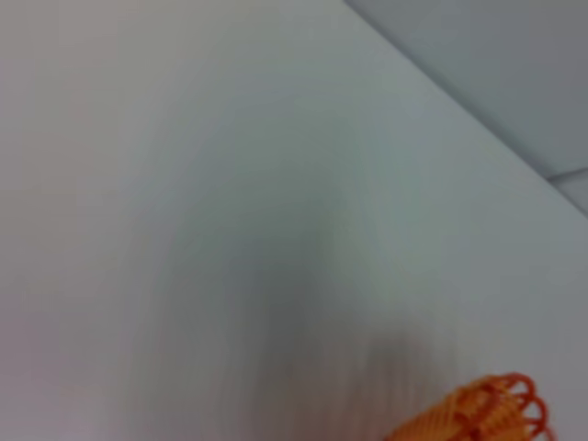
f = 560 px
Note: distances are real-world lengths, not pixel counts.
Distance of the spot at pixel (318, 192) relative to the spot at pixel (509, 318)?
~19.0 centimetres
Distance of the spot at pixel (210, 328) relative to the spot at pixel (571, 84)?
~28.8 centimetres
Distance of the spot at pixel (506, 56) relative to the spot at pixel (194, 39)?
~20.8 centimetres
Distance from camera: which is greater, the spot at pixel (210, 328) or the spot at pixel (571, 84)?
the spot at pixel (571, 84)
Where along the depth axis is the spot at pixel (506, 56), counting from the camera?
~35.2 centimetres
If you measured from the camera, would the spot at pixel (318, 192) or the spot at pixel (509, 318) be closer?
the spot at pixel (318, 192)
